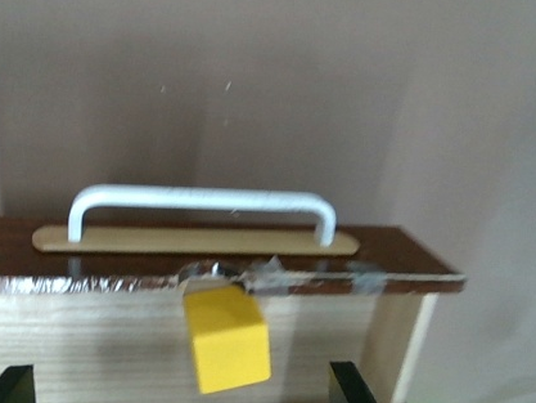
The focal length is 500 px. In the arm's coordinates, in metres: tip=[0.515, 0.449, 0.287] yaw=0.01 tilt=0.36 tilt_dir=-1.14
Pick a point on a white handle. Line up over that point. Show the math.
White handle: pixel (104, 195)
Where the gripper would land: (156, 188)
Offset right in the picture ≈ -0.030 m
Offset up in the picture ≈ 0.000 m
Picture right, in the arm's axes = (cos(yaw), sin(yaw)) = (cos(0.01), sin(0.01)) = (1.000, 0.010)
Picture up, in the arm's axes = (-sin(yaw), cos(yaw)) = (-0.010, 1.000)
Move = offset right × picture right + offset up × picture up = -0.030 × (1.000, 0.010) + 0.000 × (-0.010, 1.000) = (-0.030, 0.000) m
New position = tip + move = (0.515, 0.449) + (-0.030, 0.000) = (0.485, 0.449) m
Length of the move = √((-0.030)² + 0.000²) = 0.030 m
Lined up before moving (within 0.02 m)? 0.030 ≥ 0.02, so no
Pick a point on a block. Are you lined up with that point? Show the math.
Block: pixel (225, 319)
Where the gripper would land: (156, 188)
Offset right in the picture ≈ 0.038 m
Offset up in the picture ≈ -0.090 m
Picture right, in the arm's axes = (cos(yaw), sin(yaw)) = (cos(0.01), sin(0.01)) = (1.000, 0.010)
Picture up, in the arm's axes = (-sin(yaw), cos(yaw)) = (-0.010, 1.000)
Move = offset right × picture right + offset up × picture up = 0.038 × (1.000, 0.010) + (-0.090) × (-0.010, 1.000) = (0.039, -0.090) m
New position = tip + move = (0.515, 0.449) + (0.039, -0.090) = (0.554, 0.359) m
Length of the move = √(0.039² + (-0.090)²) = 0.098 m
Lined up (within 0.02 m)? 0.098 ≥ 0.02, so no
